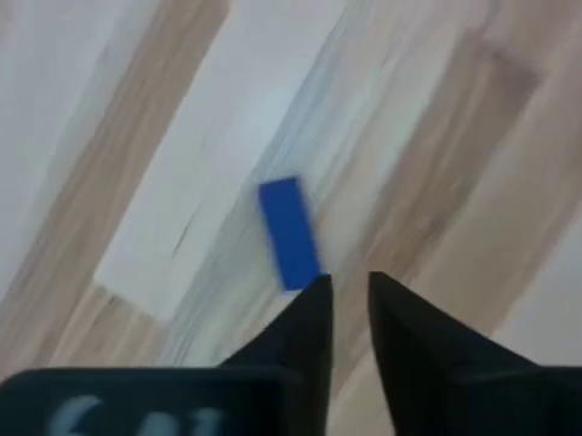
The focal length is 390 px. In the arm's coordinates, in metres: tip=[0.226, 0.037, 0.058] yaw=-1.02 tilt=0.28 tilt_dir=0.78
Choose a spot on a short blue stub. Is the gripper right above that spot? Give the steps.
Short blue stub: at (289, 233)
Going straight down, the gripper lands at: (345, 252)
Offset right in the image: about -0.025 m
Offset up in the image: about 0.009 m
Image right, in the arm's axes = (cos(yaw), sin(yaw)) = (cos(-1.02), sin(-1.02)) = (0.523, -0.852)
Image up, in the arm's axes = (-sin(yaw), cos(yaw)) = (0.852, 0.523)
Move = offset right * image right + offset up * image up = -0.025 * (0.523, -0.852) + 0.009 * (0.852, 0.523) = (-0.005, 0.026) m
New position = tip + move = (0.226, 0.037) + (-0.005, 0.026) = (0.221, 0.063) m
Length of the move = sqrt((-0.005)^2 + 0.026^2) = 0.026 m
Lined up (within 0.02 m)? 0.026 >= 0.02, so no
